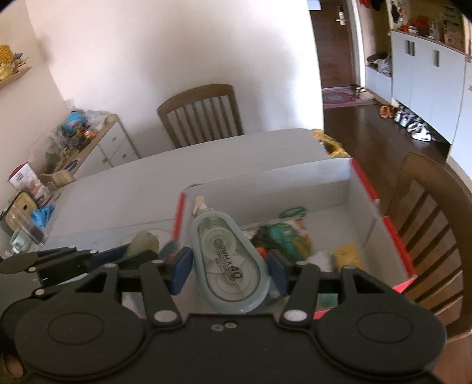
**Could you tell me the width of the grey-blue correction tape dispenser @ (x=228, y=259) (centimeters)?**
4.2 cm

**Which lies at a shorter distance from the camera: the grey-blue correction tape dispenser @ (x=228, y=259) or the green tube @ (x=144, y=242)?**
the grey-blue correction tape dispenser

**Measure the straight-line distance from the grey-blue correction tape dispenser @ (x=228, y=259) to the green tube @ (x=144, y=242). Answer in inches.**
3.5 in

